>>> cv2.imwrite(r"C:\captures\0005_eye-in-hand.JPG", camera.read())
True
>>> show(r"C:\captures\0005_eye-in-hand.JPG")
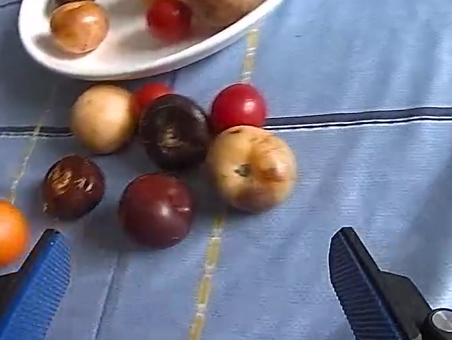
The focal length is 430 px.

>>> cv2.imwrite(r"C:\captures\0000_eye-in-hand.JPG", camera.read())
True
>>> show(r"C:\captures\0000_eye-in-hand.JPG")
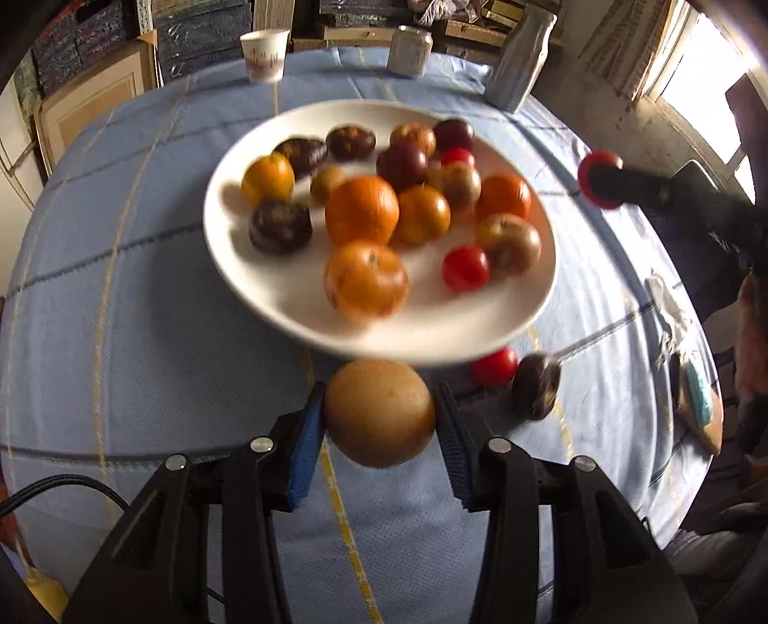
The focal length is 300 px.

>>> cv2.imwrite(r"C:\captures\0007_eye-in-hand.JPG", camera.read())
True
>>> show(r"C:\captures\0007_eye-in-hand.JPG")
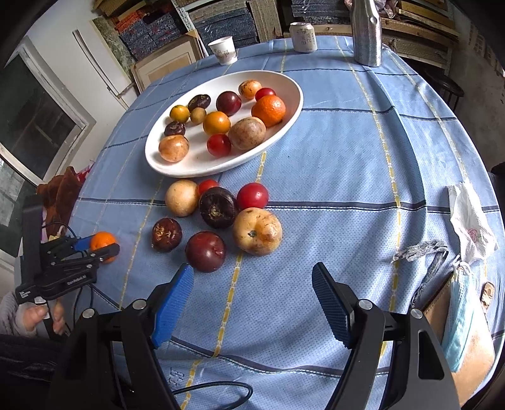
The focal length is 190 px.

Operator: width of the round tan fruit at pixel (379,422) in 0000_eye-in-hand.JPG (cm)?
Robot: Approximately 4.2 centimeters
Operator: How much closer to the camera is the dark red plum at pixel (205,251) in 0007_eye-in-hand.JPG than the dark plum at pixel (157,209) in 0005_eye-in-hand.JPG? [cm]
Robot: 3.8 centimeters
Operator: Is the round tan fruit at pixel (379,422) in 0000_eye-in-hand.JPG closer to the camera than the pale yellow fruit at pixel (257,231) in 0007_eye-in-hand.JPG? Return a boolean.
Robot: True
